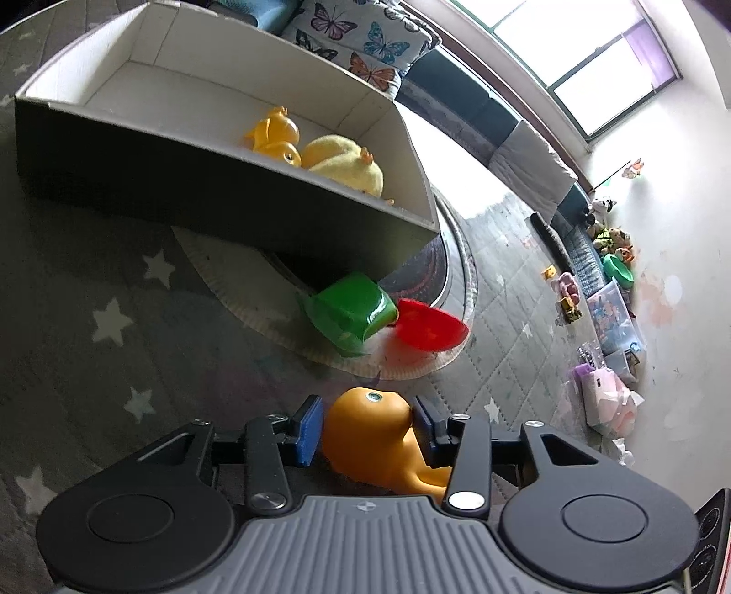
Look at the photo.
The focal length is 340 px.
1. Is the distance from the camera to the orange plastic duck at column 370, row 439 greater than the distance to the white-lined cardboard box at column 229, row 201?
No.
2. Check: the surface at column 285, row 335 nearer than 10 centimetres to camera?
No.
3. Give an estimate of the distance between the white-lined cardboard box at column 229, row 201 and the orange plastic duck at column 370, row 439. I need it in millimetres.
About 139 millimetres.
